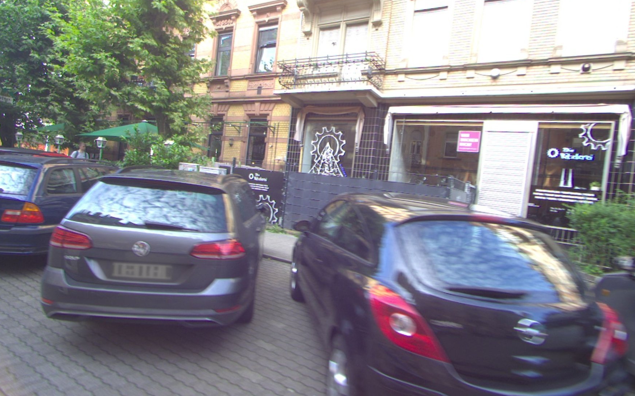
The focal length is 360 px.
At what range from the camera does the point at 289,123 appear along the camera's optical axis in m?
13.8

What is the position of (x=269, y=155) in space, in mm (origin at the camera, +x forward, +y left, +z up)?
(14237, 1885, 1611)

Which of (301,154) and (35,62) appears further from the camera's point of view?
(35,62)

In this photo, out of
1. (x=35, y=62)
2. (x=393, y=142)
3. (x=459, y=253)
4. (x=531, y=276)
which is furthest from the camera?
(x=35, y=62)

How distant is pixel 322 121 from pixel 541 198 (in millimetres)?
7221

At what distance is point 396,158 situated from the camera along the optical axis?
11.9 metres

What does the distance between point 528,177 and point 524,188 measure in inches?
12.3

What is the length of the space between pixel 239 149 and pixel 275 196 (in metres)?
6.45

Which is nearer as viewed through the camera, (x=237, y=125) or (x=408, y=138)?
(x=408, y=138)

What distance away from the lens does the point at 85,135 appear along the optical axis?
15.7m

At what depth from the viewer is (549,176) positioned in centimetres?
1355

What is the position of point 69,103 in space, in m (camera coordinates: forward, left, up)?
(15.32, 10.49, 3.87)

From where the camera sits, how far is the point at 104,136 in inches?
633

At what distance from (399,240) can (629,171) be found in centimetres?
943

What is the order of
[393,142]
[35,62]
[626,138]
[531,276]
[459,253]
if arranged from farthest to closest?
[35,62]
[393,142]
[626,138]
[459,253]
[531,276]

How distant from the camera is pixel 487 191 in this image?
10.1 m

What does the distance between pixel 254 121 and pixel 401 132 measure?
6.31 meters

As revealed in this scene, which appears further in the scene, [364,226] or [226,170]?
[226,170]

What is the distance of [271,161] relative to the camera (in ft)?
46.6

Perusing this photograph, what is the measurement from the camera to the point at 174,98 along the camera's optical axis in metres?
12.7

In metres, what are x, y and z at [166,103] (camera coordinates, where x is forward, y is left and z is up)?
(12.52, 5.24, 3.17)

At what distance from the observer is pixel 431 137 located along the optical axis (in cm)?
1559

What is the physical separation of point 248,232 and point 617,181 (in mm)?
9585
